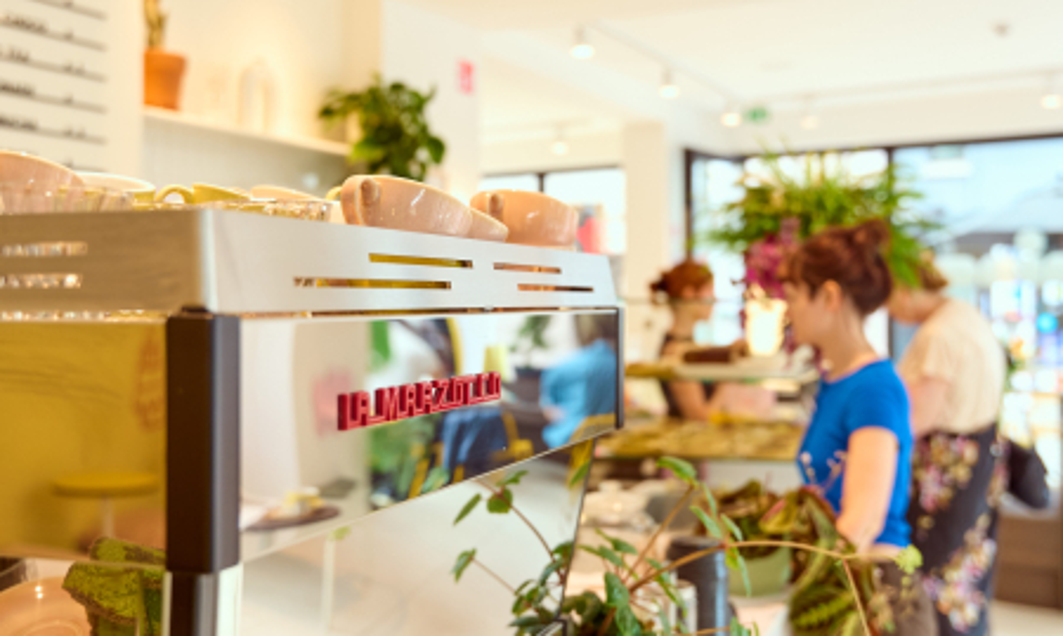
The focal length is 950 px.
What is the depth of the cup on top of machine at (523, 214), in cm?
95.2
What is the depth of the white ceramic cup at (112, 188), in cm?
73.7
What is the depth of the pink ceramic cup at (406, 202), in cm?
72.8
